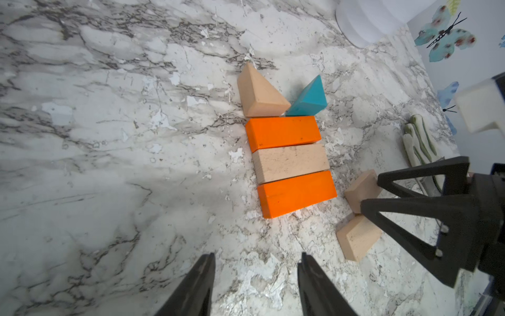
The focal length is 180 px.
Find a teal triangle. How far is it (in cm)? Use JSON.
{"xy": [307, 98], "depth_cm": 19.0}
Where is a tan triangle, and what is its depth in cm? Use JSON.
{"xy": [259, 93], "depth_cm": 16.2}
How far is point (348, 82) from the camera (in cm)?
29.4
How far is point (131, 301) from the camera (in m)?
0.110
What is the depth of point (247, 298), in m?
0.140
